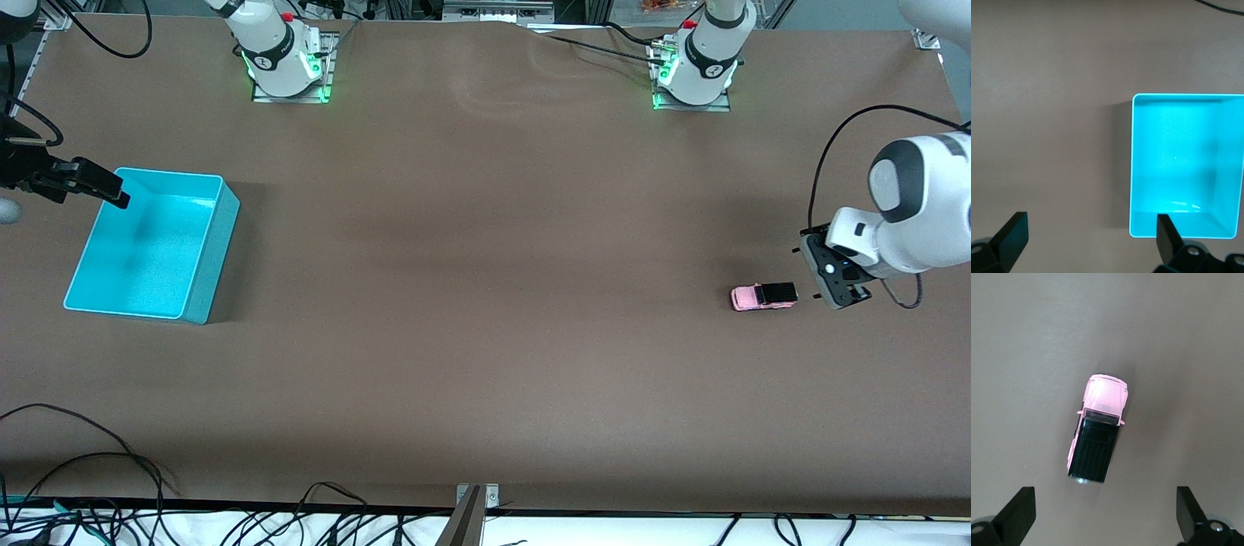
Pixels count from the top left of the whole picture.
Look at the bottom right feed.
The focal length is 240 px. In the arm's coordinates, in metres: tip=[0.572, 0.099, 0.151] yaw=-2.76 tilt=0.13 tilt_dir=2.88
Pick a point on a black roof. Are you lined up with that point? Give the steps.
Black roof: at (1096, 428)
Spot straight below the gripper: (1102, 439)
Offset right in the picture ≈ -0.005 m
Offset up in the picture ≈ 0.013 m
Picture right, in the arm's axes = (cos(yaw), sin(yaw)) = (cos(-2.76), sin(-2.76)) = (-0.928, -0.372)
Picture up, in the arm's axes = (-sin(yaw), cos(yaw)) = (0.372, -0.928)
Move = offset right * picture right + offset up * picture up = -0.005 * (-0.928, -0.372) + 0.013 * (0.372, -0.928) = (0.009, -0.010) m
New position = tip + move = (0.572, 0.099) + (0.009, -0.010) = (0.581, 0.089) m
Distance to move = sqrt(0.009^2 + (-0.010)^2) = 0.013 m
Lined up (within 0.02 m)? 0.013 < 0.02, so yes
